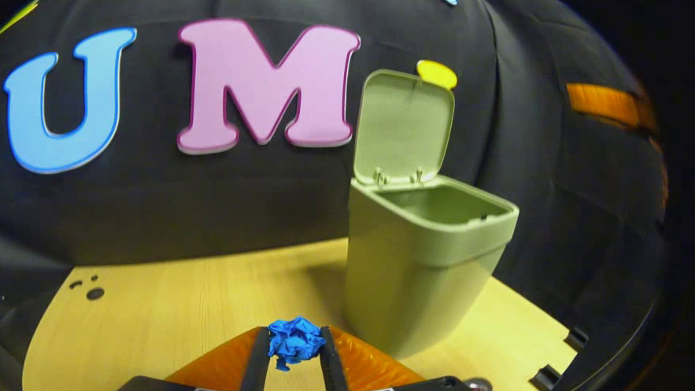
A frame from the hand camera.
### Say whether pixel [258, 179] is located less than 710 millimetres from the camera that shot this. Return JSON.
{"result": true}

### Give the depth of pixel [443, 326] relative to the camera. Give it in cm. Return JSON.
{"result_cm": 33.7}

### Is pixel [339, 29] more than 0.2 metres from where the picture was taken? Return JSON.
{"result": true}

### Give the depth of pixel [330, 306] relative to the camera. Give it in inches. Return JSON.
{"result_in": 18.2}

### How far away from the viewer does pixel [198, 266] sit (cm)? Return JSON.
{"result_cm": 52.1}

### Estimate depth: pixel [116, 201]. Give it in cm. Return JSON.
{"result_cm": 35.4}

